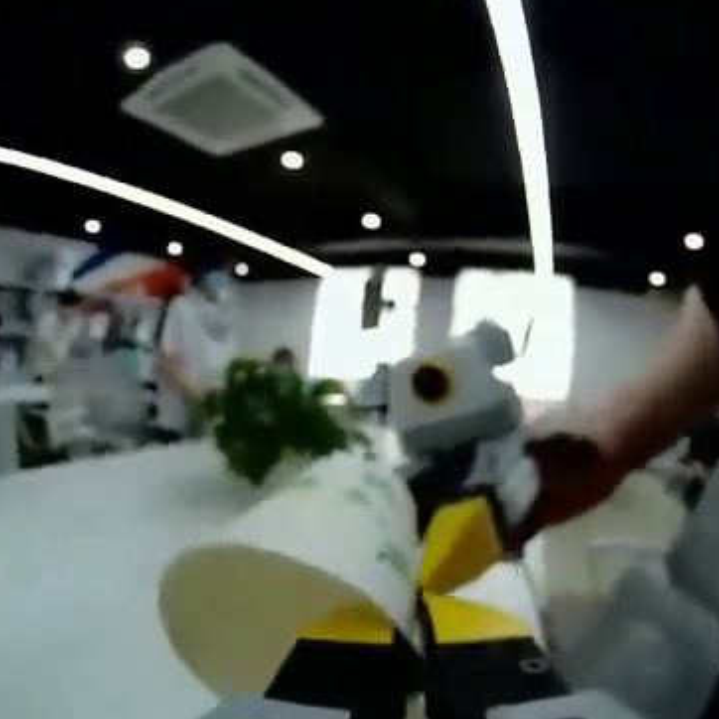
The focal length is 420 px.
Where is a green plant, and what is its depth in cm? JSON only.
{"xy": [269, 416], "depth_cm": 78.7}
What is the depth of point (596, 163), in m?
2.648
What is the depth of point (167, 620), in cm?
9.5
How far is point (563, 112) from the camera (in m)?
2.102
